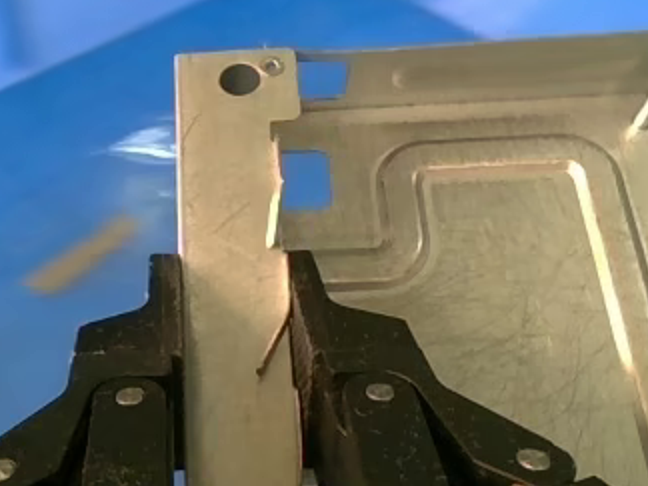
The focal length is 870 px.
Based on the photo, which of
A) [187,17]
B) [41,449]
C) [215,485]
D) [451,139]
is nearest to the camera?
[41,449]

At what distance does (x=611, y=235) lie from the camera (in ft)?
0.64

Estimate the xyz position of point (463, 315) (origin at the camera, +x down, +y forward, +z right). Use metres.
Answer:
(0.015, 0.184, 0.027)

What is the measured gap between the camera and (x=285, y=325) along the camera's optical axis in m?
0.16

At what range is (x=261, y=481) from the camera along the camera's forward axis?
5.90 inches

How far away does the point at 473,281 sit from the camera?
18.8 cm

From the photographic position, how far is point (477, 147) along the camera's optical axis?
202 mm

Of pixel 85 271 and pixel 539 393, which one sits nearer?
pixel 539 393

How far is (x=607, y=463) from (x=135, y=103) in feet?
0.86

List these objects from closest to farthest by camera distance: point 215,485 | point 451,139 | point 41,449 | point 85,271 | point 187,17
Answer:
1. point 41,449
2. point 215,485
3. point 451,139
4. point 85,271
5. point 187,17

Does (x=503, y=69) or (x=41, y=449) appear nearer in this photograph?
(x=41, y=449)

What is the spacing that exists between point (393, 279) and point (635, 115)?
69mm

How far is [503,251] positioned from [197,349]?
0.07 meters

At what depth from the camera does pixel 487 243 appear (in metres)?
0.19

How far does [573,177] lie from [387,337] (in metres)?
0.08

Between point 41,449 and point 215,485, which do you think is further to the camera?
point 215,485

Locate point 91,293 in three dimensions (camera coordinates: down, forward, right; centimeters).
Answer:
(1.8, 29.6, -8.2)

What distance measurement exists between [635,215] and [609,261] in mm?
13

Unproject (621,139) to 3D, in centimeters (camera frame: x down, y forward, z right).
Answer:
(-2.3, 20.6, 6.4)

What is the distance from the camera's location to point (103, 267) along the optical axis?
30.6cm

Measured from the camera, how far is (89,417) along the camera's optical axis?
0.393ft

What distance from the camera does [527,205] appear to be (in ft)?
0.65

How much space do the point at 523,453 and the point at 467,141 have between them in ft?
0.32
